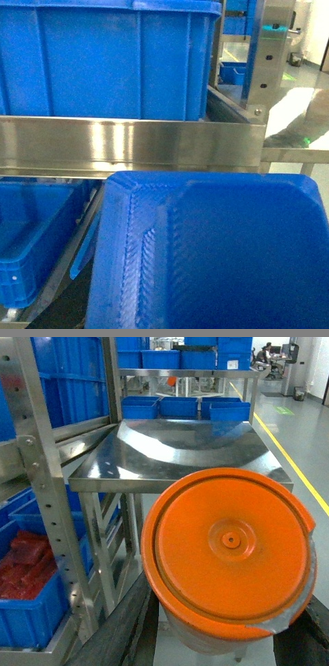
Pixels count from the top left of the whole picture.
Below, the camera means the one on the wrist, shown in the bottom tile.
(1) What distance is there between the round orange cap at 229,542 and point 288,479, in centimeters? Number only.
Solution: 67.1
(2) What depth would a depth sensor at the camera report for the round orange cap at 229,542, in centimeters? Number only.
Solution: 6.6
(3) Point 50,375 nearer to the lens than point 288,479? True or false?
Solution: false
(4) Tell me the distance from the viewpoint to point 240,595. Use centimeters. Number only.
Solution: 6.1
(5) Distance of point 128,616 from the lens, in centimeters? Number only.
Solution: 6.6
